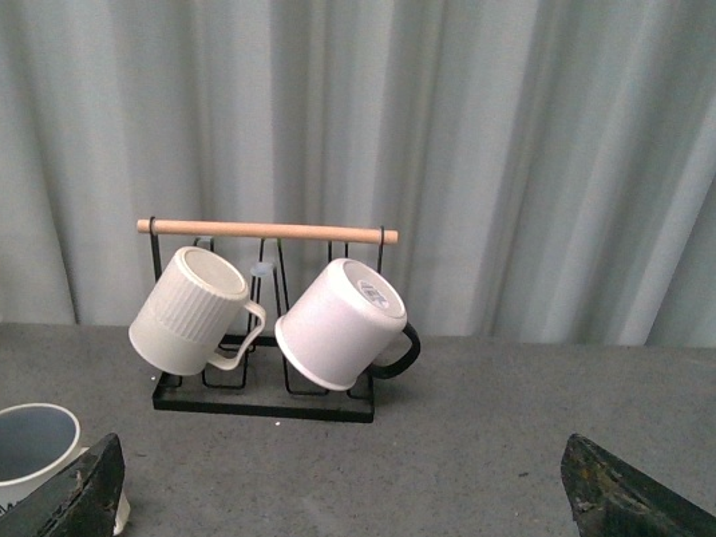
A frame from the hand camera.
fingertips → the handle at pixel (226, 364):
430 mm
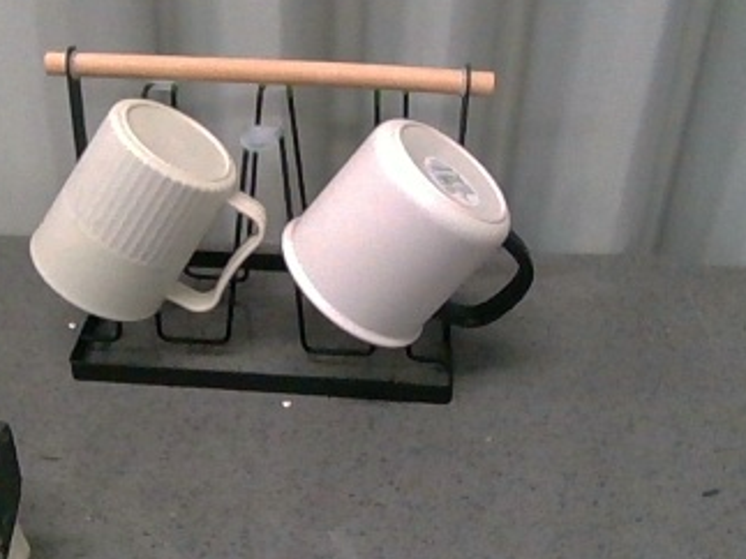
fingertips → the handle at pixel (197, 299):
432 mm
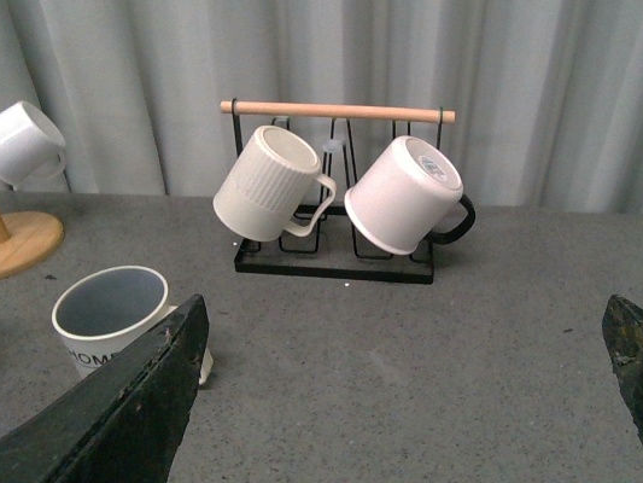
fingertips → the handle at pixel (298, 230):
436 mm
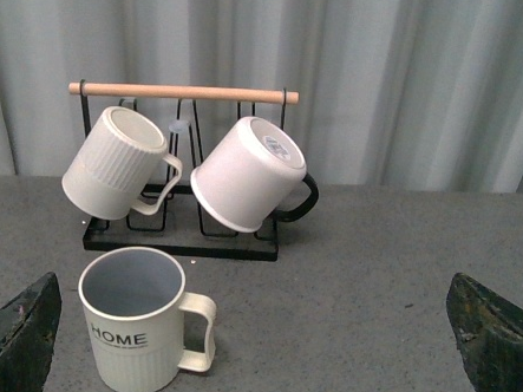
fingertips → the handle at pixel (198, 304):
277 mm
